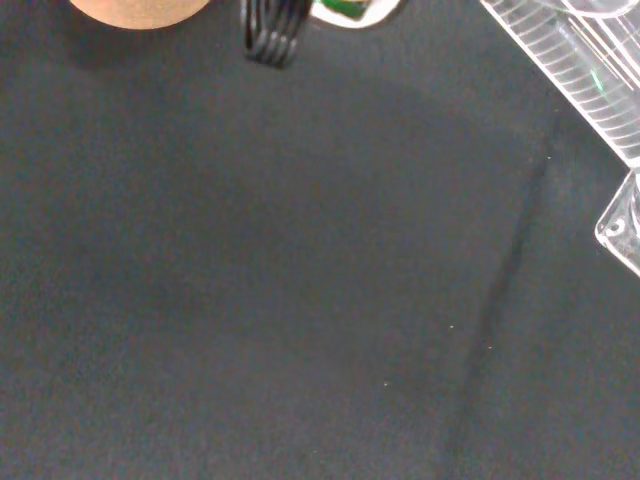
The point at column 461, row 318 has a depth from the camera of 26.1 cm.
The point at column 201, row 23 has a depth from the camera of 27.0 cm.
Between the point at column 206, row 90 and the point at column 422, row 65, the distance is 9.7 cm.
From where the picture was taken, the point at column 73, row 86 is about 25.9 cm away.
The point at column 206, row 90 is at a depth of 26.5 cm.
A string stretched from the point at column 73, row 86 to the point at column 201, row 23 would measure 6.1 cm.
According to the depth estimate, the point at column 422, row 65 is 27.8 cm from the camera.
